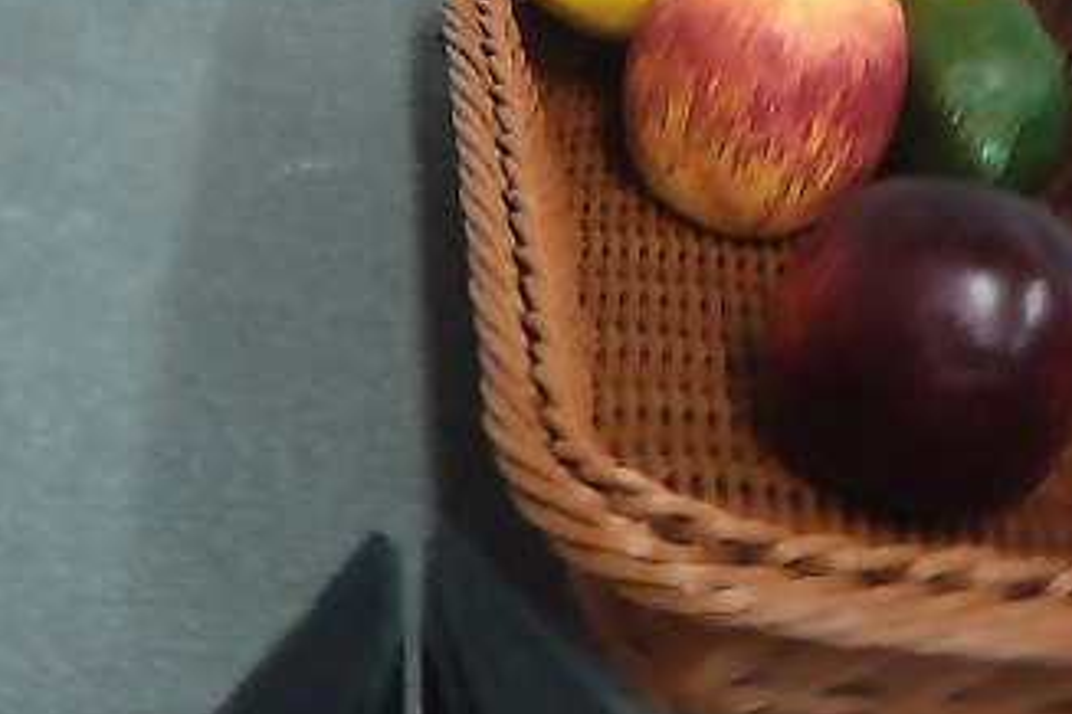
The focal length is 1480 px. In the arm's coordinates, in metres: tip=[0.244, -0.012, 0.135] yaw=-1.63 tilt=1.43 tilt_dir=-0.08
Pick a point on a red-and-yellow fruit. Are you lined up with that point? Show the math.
Red-and-yellow fruit: pixel (765, 70)
Spot straight below the gripper: below the image
Offset right in the image: about 0.088 m
Offset up in the image: about 0.231 m
Image right, in the arm's axes = (cos(yaw), sin(yaw)) = (cos(-1.63), sin(-1.63)) = (-0.059, -0.998)
Image up, in the arm's axes = (-sin(yaw), cos(yaw)) = (0.998, -0.059)
Move = offset right * image right + offset up * image up = 0.088 * (-0.059, -0.998) + 0.231 * (0.998, -0.059) = (0.225, -0.101) m
Target = tip + move = (0.244, -0.012) + (0.225, -0.101) = (0.469, -0.113) m
Distance to move = sqrt(0.225^2 + (-0.101)^2) = 0.247 m
Lined up (within 0.02 m)? 0.247 >= 0.02, so no
